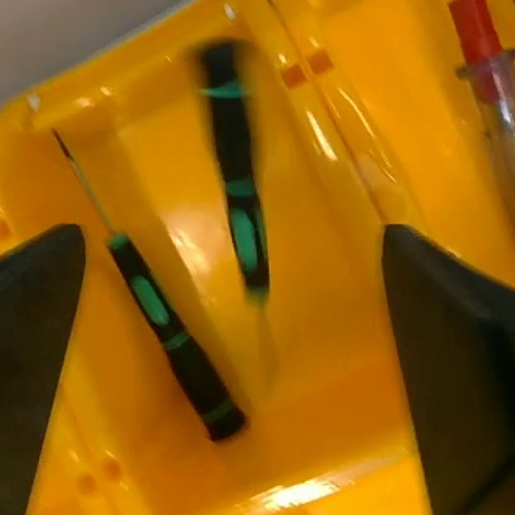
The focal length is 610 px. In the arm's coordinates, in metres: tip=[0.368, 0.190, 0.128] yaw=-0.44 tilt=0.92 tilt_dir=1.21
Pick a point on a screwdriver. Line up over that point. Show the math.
Screwdriver: pixel (196, 375)
Spot straight below the gripper: (268, 216)
Gap right in the picture ≈ -0.028 m
Gap up in the picture ≈ -0.065 m
Picture right, in the arm's axes = (cos(yaw), sin(yaw)) = (cos(-0.44), sin(-0.44)) = (0.905, -0.426)
Picture up, in the arm's axes = (-sin(yaw), cos(yaw)) = (0.426, 0.905)
Move = gap right × picture right + gap up × picture up = -0.028 × (0.905, -0.426) + (-0.065) × (0.426, 0.905) = (-0.053, -0.047) m
New position = tip + move = (0.368, 0.190) + (-0.053, -0.047) = (0.315, 0.143) m
Distance to move = √((-0.053)² + (-0.047)²) = 0.071 m
Lined up before moving (within 0.02 m)? 0.071 ≥ 0.02, so no
